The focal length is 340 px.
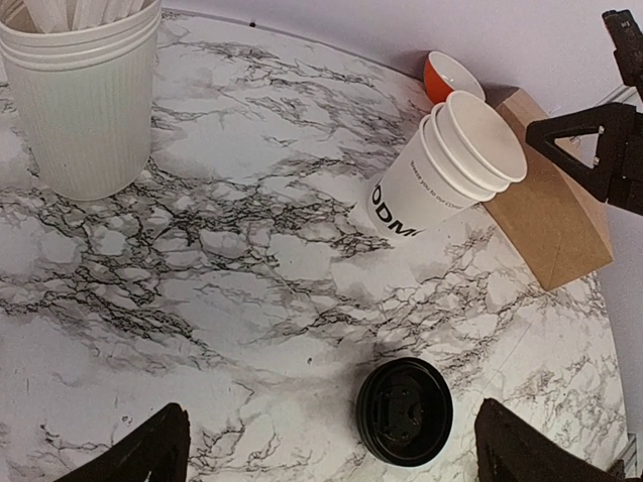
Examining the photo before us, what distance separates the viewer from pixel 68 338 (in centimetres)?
18.6

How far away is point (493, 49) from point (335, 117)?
36.1cm

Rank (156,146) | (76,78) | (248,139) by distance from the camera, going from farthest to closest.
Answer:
(248,139) > (156,146) > (76,78)

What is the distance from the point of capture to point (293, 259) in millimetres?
286

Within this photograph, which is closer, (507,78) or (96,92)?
(96,92)

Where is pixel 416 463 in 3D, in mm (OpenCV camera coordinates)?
(74, 175, 222)

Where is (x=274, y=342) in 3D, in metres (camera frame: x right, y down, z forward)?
(-0.036, 0.077, 0.250)

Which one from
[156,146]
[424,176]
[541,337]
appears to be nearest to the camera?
[424,176]

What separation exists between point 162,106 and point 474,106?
28.6cm

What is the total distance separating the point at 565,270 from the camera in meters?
0.39

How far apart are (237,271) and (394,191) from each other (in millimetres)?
148

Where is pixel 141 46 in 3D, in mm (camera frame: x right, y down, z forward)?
(-102, -110, 154)

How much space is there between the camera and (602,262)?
13.77 inches

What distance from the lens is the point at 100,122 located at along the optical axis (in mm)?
172

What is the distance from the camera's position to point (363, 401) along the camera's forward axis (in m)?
0.23

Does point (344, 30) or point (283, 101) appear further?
point (344, 30)

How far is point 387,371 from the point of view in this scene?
0.812 feet

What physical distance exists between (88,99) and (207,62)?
0.23 m

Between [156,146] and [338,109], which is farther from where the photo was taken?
[338,109]

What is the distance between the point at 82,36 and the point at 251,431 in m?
0.26

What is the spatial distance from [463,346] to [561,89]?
2.036 ft

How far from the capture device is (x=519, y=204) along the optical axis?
1.320 feet

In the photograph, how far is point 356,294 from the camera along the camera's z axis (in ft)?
0.97
